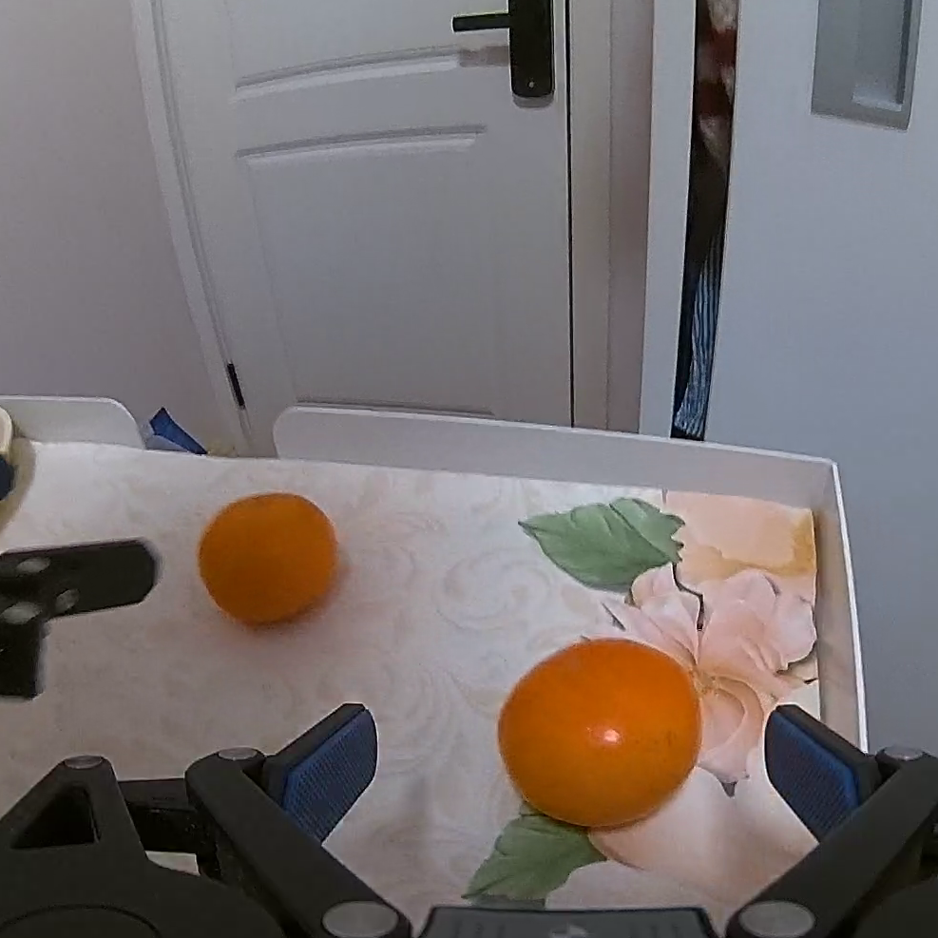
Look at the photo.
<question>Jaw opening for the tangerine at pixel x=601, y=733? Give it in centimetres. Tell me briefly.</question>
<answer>To grasp the tangerine at pixel x=601, y=733, the gripper must open about 6.0 cm.</answer>
